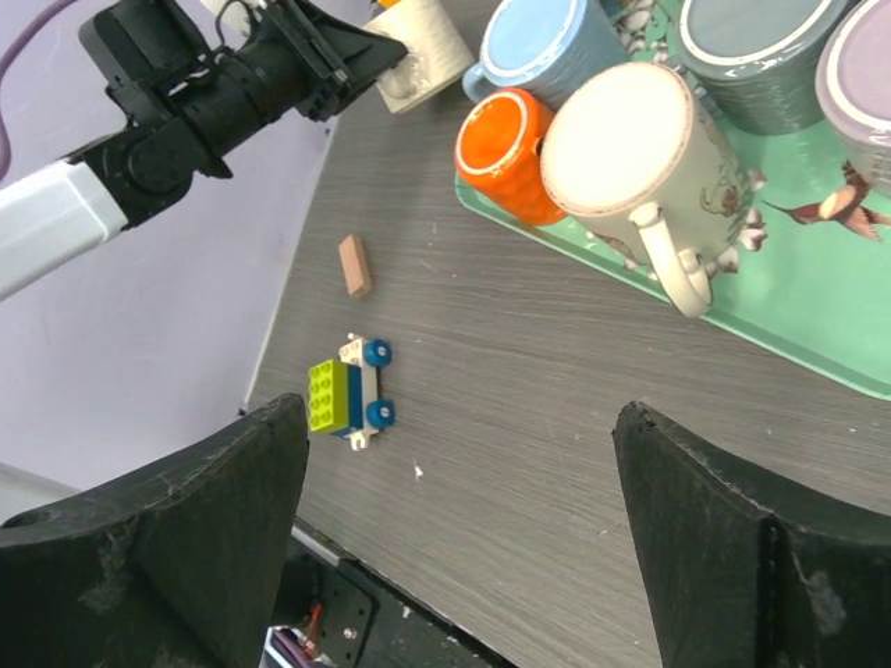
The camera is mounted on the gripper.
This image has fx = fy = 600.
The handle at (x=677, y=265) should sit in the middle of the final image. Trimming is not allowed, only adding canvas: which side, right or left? Right
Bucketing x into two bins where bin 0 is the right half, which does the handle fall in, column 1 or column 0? Column 0
